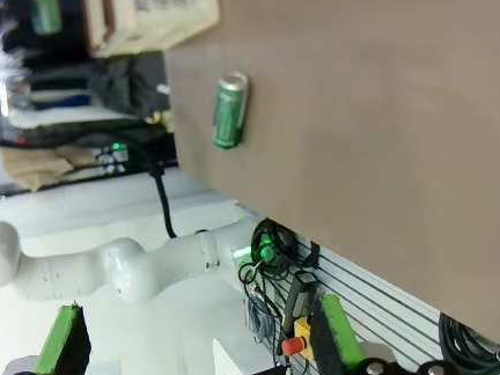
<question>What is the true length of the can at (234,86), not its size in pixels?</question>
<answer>13.5 centimetres</answer>
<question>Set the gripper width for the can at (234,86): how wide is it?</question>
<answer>5.1 centimetres</answer>
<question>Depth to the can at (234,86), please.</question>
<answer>66.7 centimetres</answer>
